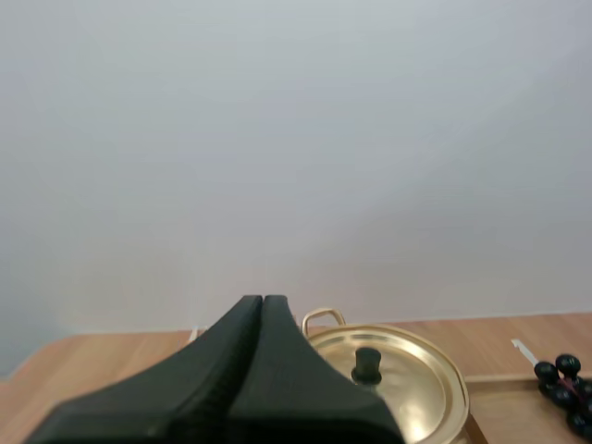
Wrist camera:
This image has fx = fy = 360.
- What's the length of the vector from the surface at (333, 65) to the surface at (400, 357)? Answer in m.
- 0.334 m
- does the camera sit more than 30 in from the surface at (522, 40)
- no
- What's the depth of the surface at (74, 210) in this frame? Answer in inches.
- 18.5 in
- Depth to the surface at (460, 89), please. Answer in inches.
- 17.3 in
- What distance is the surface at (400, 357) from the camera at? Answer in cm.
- 35.9 cm
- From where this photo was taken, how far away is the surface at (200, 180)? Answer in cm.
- 46.3 cm
